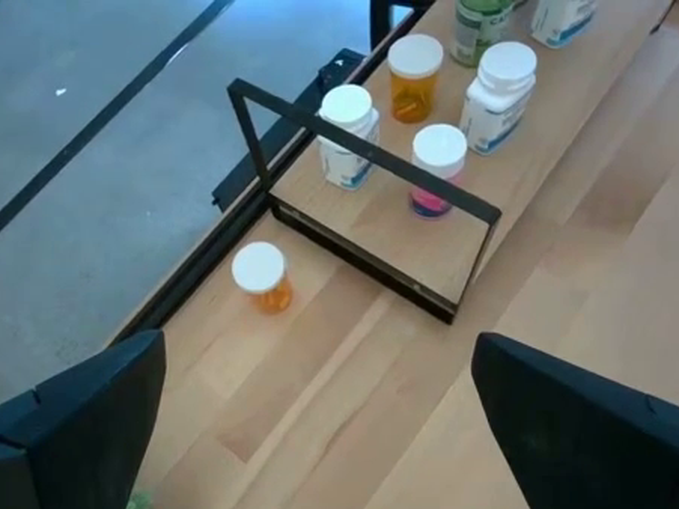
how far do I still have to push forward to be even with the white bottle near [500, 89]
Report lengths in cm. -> 30.3 cm
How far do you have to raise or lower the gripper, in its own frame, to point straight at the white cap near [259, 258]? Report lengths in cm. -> Down by 7.1 cm
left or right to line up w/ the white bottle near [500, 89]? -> Right
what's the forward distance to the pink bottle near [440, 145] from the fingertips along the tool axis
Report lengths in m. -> 0.268 m
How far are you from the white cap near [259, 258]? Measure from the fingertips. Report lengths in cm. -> 30.2 cm
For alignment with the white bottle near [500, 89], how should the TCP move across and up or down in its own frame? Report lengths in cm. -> Right by 16.2 cm, then up by 6.3 cm
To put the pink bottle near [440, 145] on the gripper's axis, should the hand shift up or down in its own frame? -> Up
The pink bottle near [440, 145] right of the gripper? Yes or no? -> Yes
